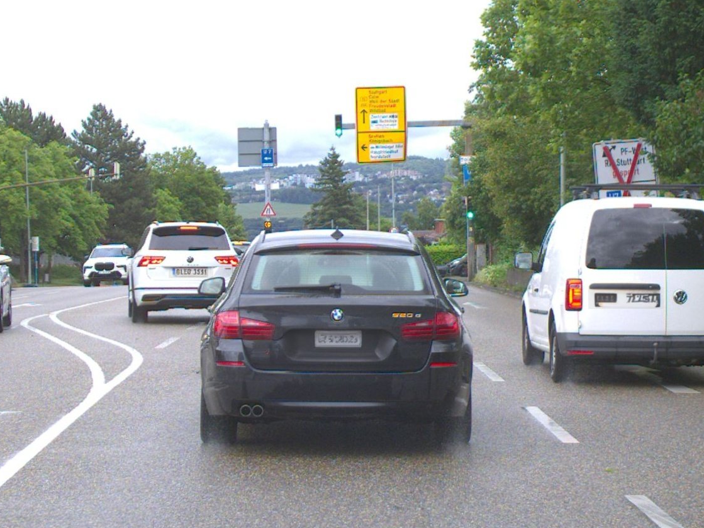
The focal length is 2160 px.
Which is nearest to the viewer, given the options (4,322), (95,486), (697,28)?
(95,486)

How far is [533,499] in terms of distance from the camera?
39.7 ft

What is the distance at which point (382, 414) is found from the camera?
13243mm

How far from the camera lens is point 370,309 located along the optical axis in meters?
13.4

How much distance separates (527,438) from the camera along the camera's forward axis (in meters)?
15.3

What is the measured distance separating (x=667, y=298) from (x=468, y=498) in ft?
26.2

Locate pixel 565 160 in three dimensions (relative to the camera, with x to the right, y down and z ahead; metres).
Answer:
(5.76, -2.76, 58.12)

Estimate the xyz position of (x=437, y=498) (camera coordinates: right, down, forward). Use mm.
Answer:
(475, 1295, 12022)

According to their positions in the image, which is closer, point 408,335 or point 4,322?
point 408,335

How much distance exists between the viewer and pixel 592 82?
4706cm

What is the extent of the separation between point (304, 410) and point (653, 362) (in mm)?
7102

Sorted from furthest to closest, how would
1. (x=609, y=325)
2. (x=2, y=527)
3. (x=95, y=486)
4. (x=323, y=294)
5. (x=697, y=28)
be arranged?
1. (x=697, y=28)
2. (x=609, y=325)
3. (x=323, y=294)
4. (x=95, y=486)
5. (x=2, y=527)

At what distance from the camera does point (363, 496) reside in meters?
12.2

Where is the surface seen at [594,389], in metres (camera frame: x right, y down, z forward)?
(2.22, 1.14, 19.77)

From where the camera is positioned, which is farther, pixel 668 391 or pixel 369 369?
pixel 668 391

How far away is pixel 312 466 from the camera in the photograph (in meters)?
13.7

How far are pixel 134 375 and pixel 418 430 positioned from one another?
25.1ft

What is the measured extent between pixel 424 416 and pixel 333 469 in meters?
0.72

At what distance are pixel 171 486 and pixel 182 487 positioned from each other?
16 cm

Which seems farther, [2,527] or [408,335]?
[408,335]

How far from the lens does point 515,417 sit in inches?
675

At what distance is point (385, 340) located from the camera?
44.0 feet

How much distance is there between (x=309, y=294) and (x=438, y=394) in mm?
1024
